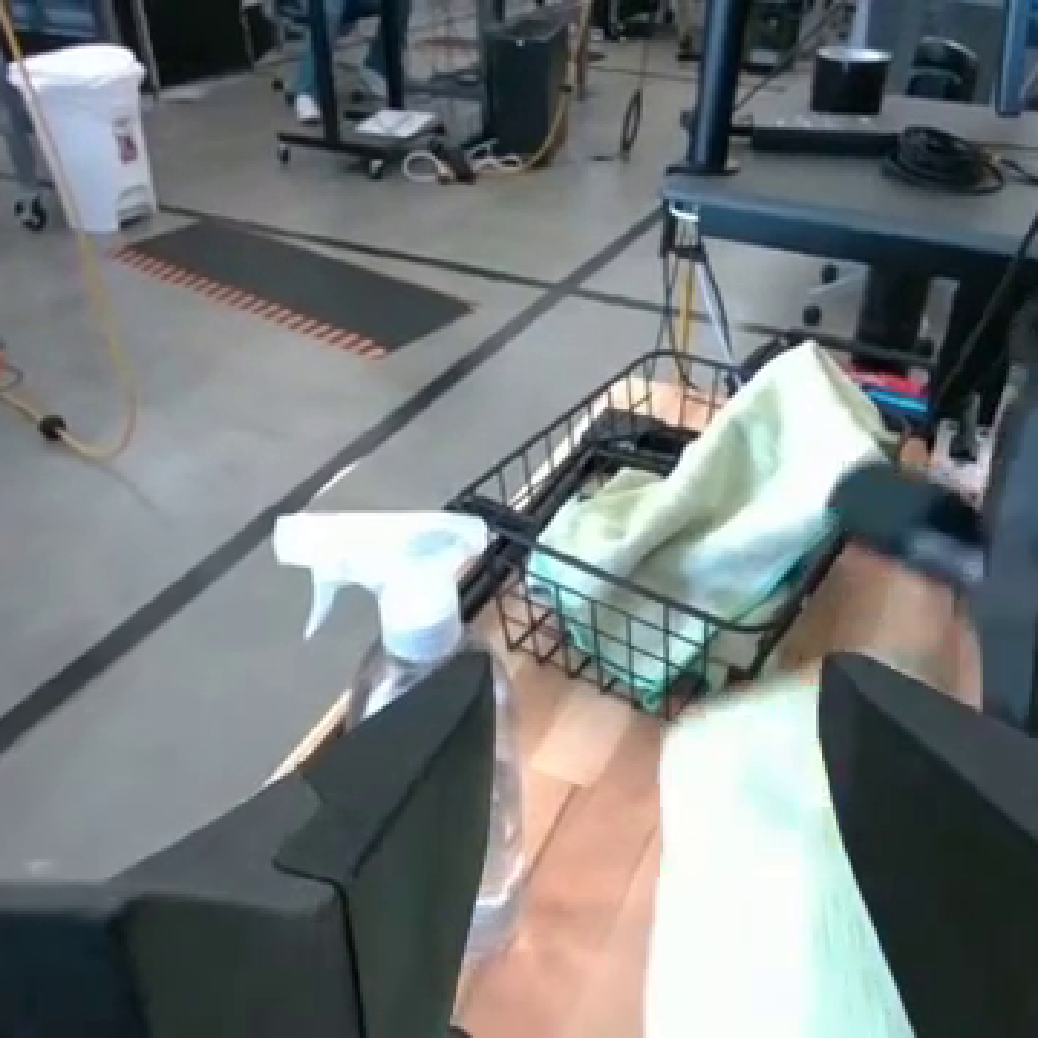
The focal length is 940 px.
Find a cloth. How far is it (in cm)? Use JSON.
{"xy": [713, 531], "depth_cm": 59.5}
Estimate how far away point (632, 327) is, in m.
3.10
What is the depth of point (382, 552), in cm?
35.8
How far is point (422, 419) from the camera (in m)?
2.60
